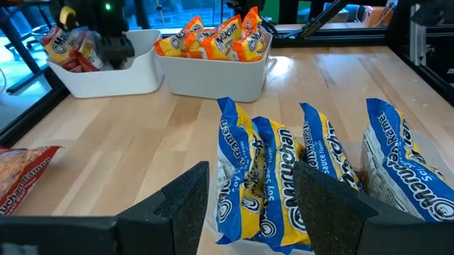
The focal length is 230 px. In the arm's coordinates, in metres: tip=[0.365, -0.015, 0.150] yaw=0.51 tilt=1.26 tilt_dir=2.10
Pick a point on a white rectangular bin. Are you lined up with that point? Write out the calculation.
White rectangular bin: pixel (430, 152)
Spot straight below the gripper: (249, 232)
Error right in the image ≈ 0.163 m
Error up in the image ≈ 0.069 m
Image right, in the arm's axes = (cos(yaw), sin(yaw)) = (cos(0.51), sin(0.51)) = (0.873, 0.488)
Image up, in the arm's axes = (-sin(yaw), cos(yaw)) = (-0.488, 0.873)
Move = error right × image right + error up × image up = 0.163 × (0.873, 0.488) + 0.069 × (-0.488, 0.873) = (0.109, 0.140) m
Target = tip + move = (0.365, -0.015) + (0.109, 0.140) = (0.474, 0.125) m
Length of the move = √(0.109² + 0.140²) = 0.177 m
Lined up (within 0.02 m)? 0.177 ≥ 0.02, so no
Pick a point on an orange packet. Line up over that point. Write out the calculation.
Orange packet: pixel (169, 46)
Spot straight below the gripper: (249, 232)
Error right in the image ≈ -0.117 m
Error up in the image ≈ 0.327 m
Image right, in the arm's axes = (cos(yaw), sin(yaw)) = (cos(0.51), sin(0.51)) = (0.873, 0.488)
Image up, in the arm's axes = (-sin(yaw), cos(yaw)) = (-0.488, 0.873)
Move = error right × image right + error up × image up = -0.117 × (0.873, 0.488) + 0.327 × (-0.488, 0.873) = (-0.262, 0.228) m
Target = tip + move = (0.365, -0.015) + (-0.262, 0.228) = (0.103, 0.213) m
Length of the move = √((-0.262)² + 0.228²) = 0.347 m
Already lined up (within 0.02 m)? 0.347 ≥ 0.02, so no
